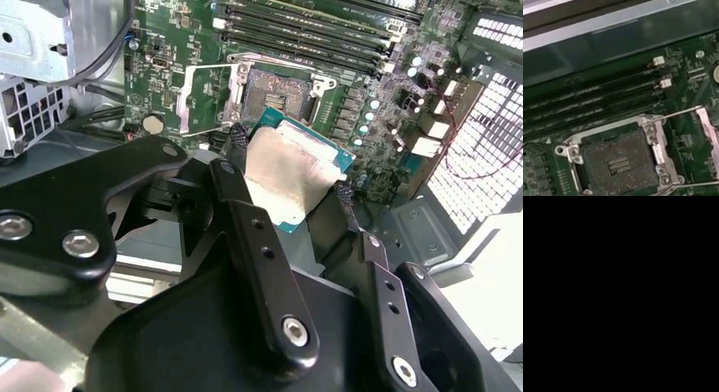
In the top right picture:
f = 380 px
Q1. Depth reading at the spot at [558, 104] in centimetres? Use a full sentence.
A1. From the lens, the spot at [558, 104] is about 33.7 cm away.

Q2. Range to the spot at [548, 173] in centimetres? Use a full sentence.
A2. Measured from the camera, the spot at [548, 173] is 33.3 cm away.

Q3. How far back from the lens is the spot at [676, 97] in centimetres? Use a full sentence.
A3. In camera coordinates, the spot at [676, 97] has a depth of 33.8 cm.

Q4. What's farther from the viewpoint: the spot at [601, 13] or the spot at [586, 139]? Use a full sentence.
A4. Of the spot at [601, 13] and the spot at [586, 139], the one with the larger depth is the spot at [586, 139].

